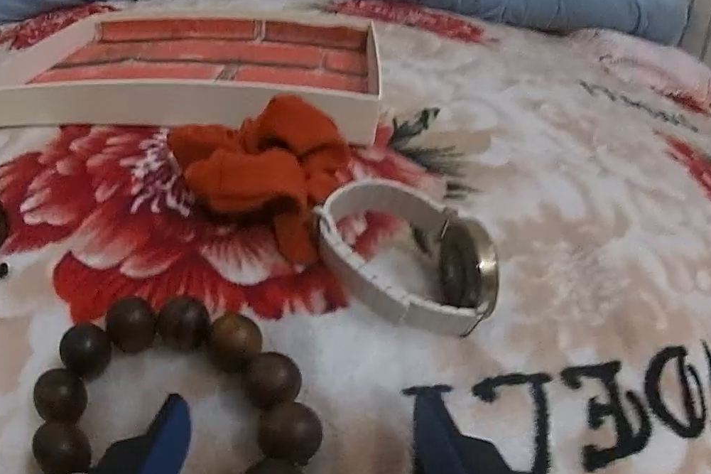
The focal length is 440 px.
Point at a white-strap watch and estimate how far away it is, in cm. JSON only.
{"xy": [462, 251], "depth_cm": 16.5}
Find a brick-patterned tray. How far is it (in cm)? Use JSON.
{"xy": [119, 68], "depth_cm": 34.8}
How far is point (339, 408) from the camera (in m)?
0.14
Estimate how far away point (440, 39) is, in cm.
46.4
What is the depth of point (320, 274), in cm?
18.7
